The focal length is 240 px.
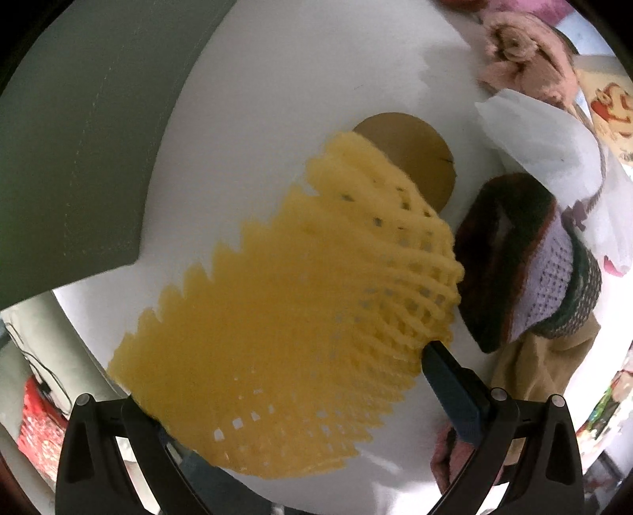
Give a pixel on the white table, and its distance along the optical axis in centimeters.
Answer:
[276, 79], 8.9 centimeters

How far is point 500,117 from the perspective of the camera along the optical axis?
0.085m

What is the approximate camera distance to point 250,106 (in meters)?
0.091

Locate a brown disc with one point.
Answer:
(415, 158)

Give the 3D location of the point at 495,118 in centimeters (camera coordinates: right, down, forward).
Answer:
(9.6, -8.3, 8.6)

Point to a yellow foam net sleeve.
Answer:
[300,300]

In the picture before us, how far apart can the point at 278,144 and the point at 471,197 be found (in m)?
0.093

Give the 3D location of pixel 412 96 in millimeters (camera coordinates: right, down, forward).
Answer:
(46, -84, 89)

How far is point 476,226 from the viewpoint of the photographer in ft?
0.307

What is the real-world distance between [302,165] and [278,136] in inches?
0.71

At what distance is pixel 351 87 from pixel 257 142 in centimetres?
5.1

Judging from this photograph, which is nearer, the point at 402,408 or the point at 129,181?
the point at 129,181

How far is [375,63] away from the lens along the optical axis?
86mm

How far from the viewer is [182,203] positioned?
0.099m

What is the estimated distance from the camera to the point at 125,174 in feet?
0.304

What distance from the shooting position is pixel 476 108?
0.088 meters

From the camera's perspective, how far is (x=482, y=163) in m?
0.093

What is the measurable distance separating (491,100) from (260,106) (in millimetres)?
124

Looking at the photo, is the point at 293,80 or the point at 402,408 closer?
the point at 293,80
